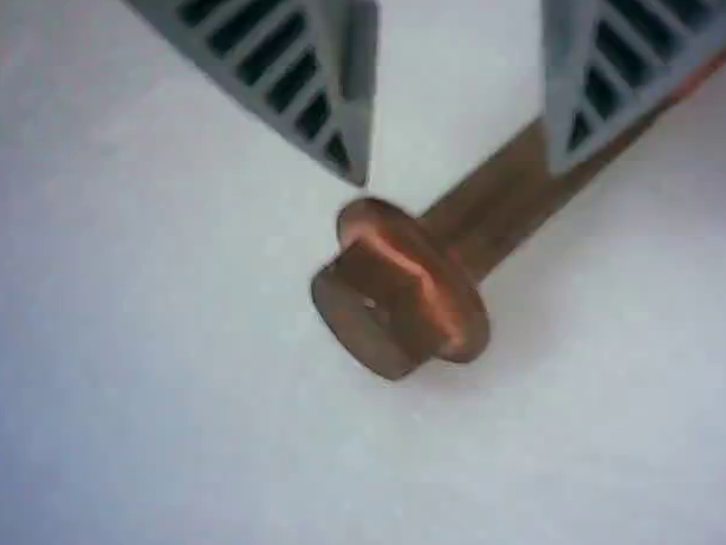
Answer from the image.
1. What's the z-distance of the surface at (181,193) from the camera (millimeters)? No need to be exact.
152
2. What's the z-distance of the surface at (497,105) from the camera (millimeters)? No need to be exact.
144
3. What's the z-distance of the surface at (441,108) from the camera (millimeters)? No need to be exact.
144
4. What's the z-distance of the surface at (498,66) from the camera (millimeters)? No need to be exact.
140
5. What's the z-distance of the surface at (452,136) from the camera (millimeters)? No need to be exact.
148
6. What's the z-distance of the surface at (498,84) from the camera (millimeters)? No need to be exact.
142
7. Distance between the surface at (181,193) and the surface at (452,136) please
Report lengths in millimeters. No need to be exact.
78
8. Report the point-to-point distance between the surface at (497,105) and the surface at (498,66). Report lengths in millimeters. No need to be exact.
10
